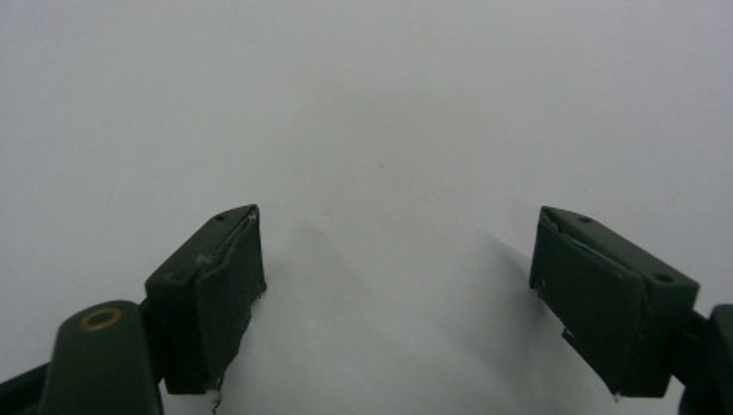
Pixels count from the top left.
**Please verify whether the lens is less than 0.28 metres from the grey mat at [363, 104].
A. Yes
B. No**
A

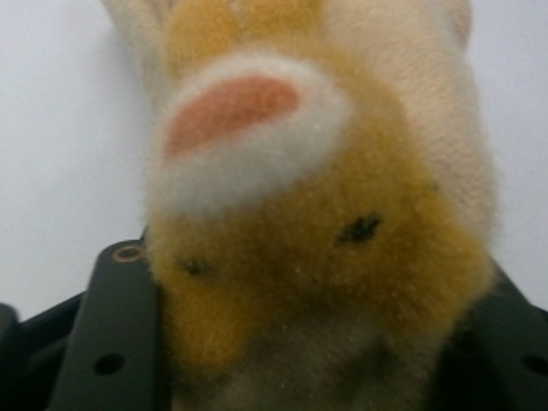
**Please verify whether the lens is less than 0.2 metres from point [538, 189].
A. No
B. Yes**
B

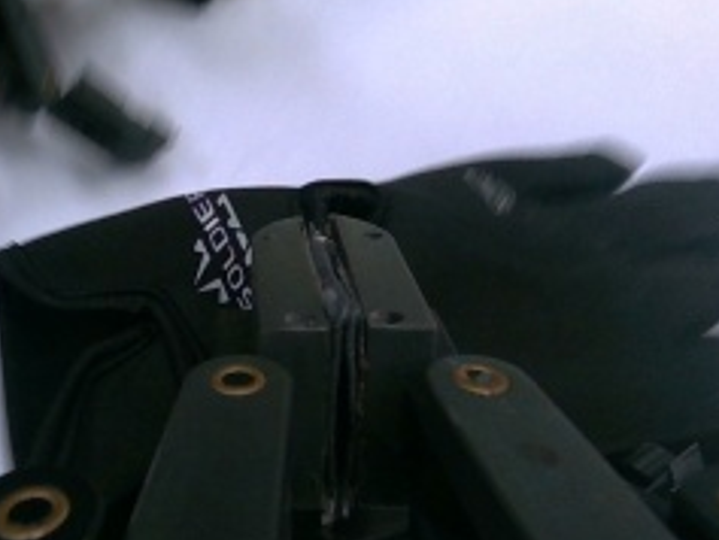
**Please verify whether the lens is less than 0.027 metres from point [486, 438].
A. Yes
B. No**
B

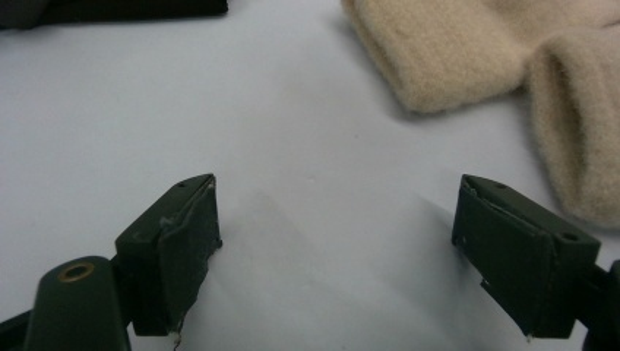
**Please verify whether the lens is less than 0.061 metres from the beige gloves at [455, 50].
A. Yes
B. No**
B

